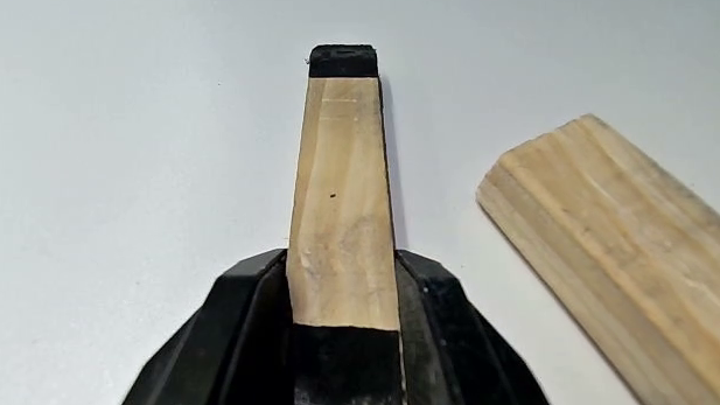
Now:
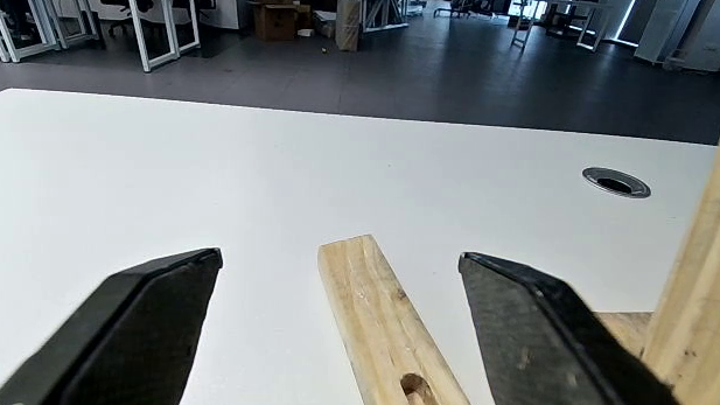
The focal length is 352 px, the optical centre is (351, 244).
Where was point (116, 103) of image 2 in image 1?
out of view
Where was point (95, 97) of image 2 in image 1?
out of view
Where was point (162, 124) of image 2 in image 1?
out of view
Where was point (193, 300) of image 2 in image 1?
on the gripper
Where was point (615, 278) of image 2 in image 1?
out of view
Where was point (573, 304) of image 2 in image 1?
on the gripper
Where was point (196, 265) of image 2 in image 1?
on the gripper
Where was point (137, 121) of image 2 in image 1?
out of view
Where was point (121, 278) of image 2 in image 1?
on the gripper
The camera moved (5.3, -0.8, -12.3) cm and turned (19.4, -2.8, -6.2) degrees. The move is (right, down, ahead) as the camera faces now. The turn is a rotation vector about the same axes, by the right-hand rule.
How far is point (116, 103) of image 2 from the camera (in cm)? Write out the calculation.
In image 1: out of view, so can't triangulate
Estimated depth: about 40.7 cm
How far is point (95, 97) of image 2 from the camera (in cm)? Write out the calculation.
In image 1: out of view, so can't triangulate
Estimated depth: about 41.9 cm
